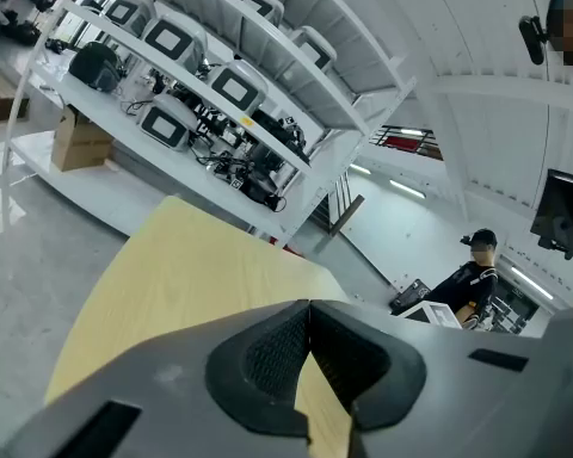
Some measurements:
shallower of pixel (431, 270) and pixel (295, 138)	Pixel (295, 138)
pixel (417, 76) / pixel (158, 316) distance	96 in
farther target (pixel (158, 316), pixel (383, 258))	Pixel (383, 258)
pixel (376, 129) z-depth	36 in
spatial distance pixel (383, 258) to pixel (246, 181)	175 in
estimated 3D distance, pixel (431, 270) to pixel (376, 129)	159 in
